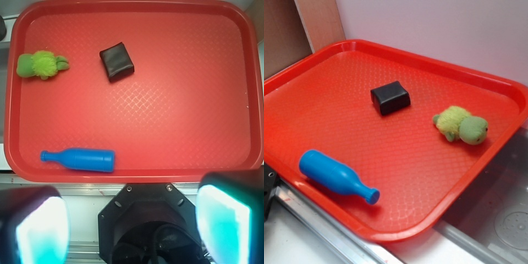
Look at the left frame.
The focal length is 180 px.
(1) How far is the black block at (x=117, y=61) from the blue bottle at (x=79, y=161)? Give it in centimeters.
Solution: 15.4 cm
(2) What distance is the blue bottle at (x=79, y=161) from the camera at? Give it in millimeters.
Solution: 256 mm
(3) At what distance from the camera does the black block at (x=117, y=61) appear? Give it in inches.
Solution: 10.5 in
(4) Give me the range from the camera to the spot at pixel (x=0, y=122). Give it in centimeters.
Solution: 34.2 cm
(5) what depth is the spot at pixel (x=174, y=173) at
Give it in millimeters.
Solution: 270 mm
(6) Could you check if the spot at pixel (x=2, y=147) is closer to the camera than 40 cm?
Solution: yes
